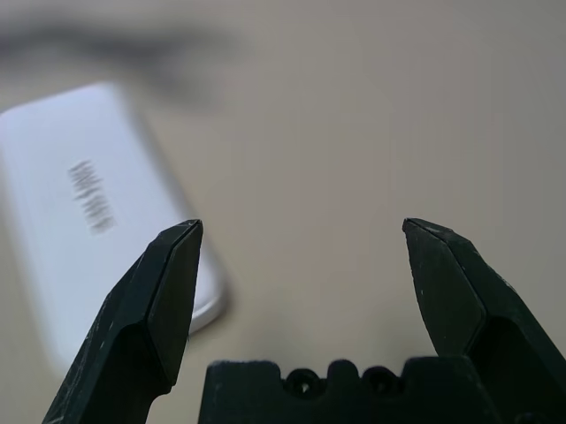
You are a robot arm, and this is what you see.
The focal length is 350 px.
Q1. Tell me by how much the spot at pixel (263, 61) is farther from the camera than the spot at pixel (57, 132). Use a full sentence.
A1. The spot at pixel (263, 61) is farther from the camera than the spot at pixel (57, 132) by 6.5 cm.

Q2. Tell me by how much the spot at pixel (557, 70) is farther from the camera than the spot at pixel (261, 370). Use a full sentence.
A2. The spot at pixel (557, 70) is farther from the camera than the spot at pixel (261, 370) by 29.7 cm.

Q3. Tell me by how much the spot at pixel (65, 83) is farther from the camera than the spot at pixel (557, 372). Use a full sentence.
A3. The spot at pixel (65, 83) is farther from the camera than the spot at pixel (557, 372) by 22.2 cm.

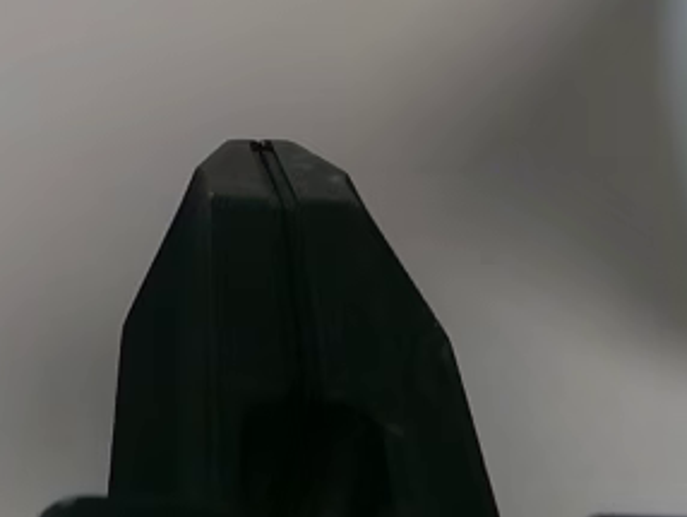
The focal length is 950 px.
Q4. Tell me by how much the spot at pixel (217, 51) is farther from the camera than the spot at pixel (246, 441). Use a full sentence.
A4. The spot at pixel (217, 51) is farther from the camera than the spot at pixel (246, 441) by 8.6 cm.

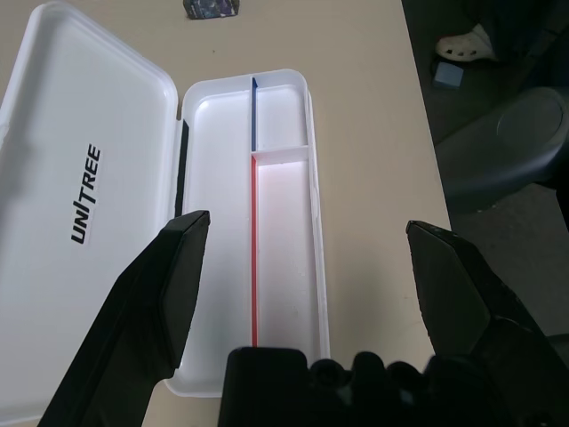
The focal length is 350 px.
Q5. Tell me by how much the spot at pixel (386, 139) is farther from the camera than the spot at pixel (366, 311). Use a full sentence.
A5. The spot at pixel (386, 139) is farther from the camera than the spot at pixel (366, 311) by 3.4 cm.

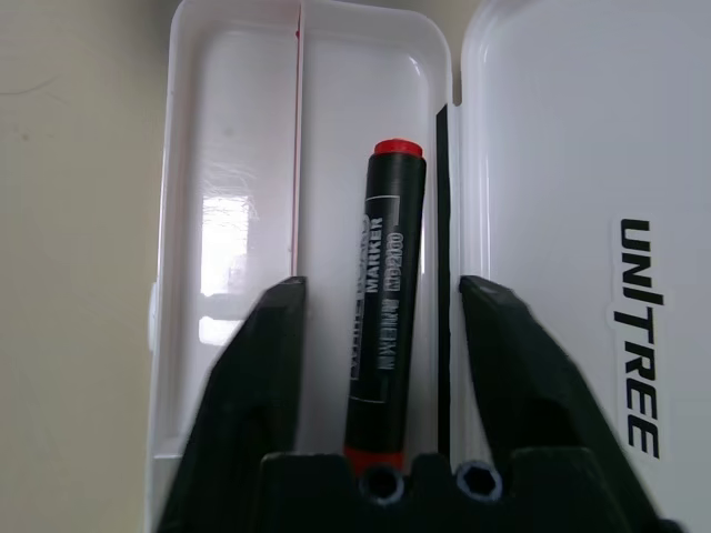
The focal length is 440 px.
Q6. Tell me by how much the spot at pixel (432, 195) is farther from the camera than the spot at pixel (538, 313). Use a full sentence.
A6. The spot at pixel (432, 195) is farther from the camera than the spot at pixel (538, 313) by 2.2 cm.

